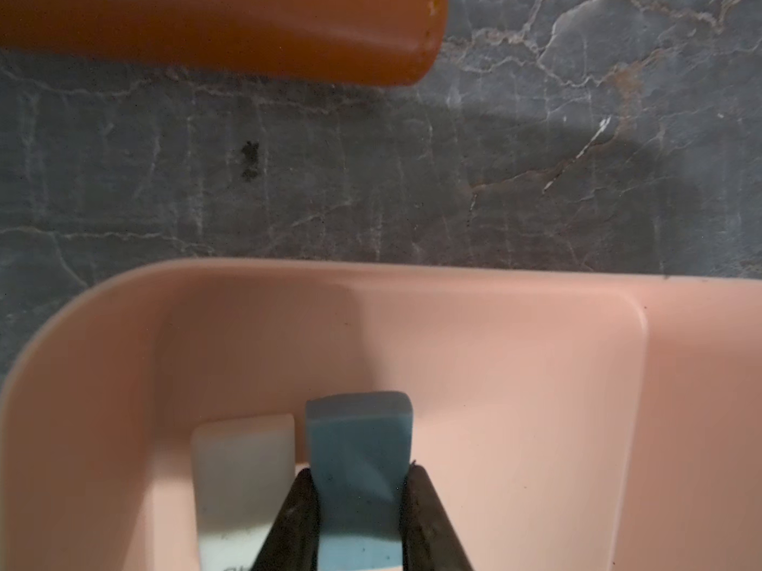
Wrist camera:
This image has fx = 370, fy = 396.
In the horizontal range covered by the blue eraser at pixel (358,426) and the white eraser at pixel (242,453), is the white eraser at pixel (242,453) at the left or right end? left
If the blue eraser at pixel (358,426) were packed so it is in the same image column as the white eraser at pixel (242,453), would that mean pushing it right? no
